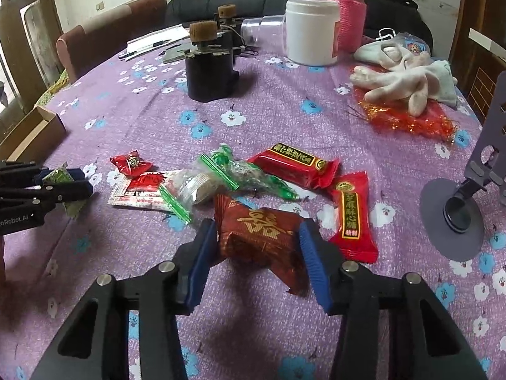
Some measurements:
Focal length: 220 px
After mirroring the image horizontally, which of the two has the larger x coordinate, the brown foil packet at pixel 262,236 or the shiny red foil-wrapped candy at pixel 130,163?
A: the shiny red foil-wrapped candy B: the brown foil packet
A
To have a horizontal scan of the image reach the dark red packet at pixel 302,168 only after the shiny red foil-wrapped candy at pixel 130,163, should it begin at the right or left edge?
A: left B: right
A
